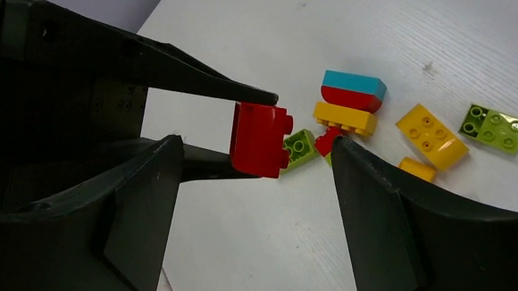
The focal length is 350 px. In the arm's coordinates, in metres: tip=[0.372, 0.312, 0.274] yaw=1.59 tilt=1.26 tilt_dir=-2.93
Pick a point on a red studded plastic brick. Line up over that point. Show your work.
Red studded plastic brick: pixel (262, 126)
Going straight down, the gripper lands at: (268, 146)
Error right in the image ≈ -0.002 m
Error up in the image ≈ 0.009 m
Image right, in the arm's axes = (cos(yaw), sin(yaw)) = (cos(1.59), sin(1.59)) = (-0.019, 1.000)
Image up, in the arm's axes = (-sin(yaw), cos(yaw)) = (-1.000, -0.019)
Move = error right × image right + error up × image up = -0.002 × (-0.019, 1.000) + 0.009 × (-1.000, -0.019) = (-0.009, -0.002) m
Target = tip + move = (0.372, 0.312) + (-0.009, -0.002) = (0.363, 0.310) m
Length of the move = √((-0.009)² + (-0.002)²) = 0.009 m
Lined up already (within 0.02 m)? 0.009 < 0.02, so yes
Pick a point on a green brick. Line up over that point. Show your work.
Green brick: pixel (492, 128)
Going straight down, the gripper lands at: (268, 146)
Error right in the image ≈ 0.093 m
Error up in the image ≈ 0.046 m
Image right, in the arm's axes = (cos(yaw), sin(yaw)) = (cos(1.59), sin(1.59)) = (-0.019, 1.000)
Image up, in the arm's axes = (-sin(yaw), cos(yaw)) = (-1.000, -0.019)
Move = error right × image right + error up × image up = 0.093 × (-0.019, 1.000) + 0.046 × (-1.000, -0.019) = (-0.048, 0.092) m
Target = tip + move = (0.372, 0.312) + (-0.048, 0.092) = (0.324, 0.404) m
Length of the move = √((-0.048)² + 0.092²) = 0.104 m
Lined up already (within 0.02 m)? 0.104 ≥ 0.02, so no
